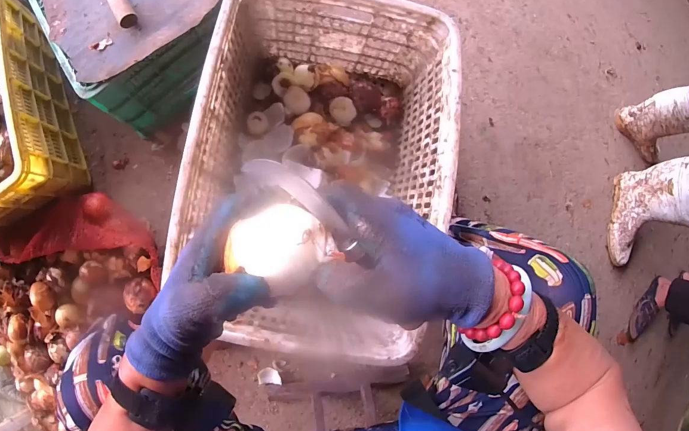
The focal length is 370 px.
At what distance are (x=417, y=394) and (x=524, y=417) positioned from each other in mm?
133

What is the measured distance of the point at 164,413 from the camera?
0.807ft

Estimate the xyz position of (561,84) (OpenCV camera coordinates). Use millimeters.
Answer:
(646, -351, 879)

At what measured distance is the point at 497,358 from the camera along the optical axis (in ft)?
0.90

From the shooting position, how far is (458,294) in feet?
0.73

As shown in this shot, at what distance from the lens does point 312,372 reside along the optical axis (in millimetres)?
743

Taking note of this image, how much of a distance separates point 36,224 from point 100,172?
222 mm

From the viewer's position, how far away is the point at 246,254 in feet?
0.77

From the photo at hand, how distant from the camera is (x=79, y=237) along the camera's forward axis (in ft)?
1.89

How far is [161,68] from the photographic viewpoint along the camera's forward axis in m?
0.53

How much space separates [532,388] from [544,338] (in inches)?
2.95

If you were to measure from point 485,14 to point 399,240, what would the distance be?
89.9 cm

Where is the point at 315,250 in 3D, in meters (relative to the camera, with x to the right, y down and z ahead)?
(-0.018, 0.023, 0.240)

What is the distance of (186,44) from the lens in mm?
520

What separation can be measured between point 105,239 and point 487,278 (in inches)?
25.73

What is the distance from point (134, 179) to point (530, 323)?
74.9cm

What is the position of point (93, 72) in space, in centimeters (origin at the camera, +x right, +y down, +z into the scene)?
(-37.1, -21.5, 42.8)

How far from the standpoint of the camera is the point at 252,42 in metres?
0.62
